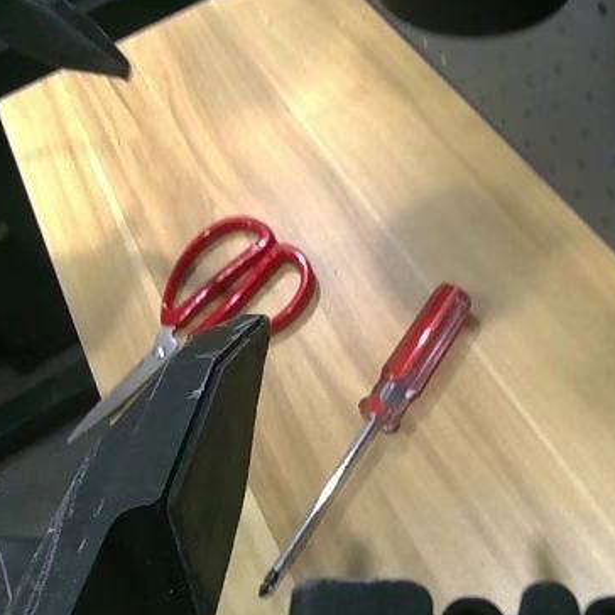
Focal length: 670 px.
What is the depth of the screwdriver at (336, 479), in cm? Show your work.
Real size ~ 18.0 cm
Edges: (261, 595), (460, 290)
Size in pixels = sqrt((460 - 261)**2 + (595 - 290)**2) = 364 px
Depth = focal length * real size / size in pixels = 670 * 18.0 / 364 = 33.1 cm
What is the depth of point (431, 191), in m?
0.427
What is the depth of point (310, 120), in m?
0.477
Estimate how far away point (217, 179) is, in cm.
45.6
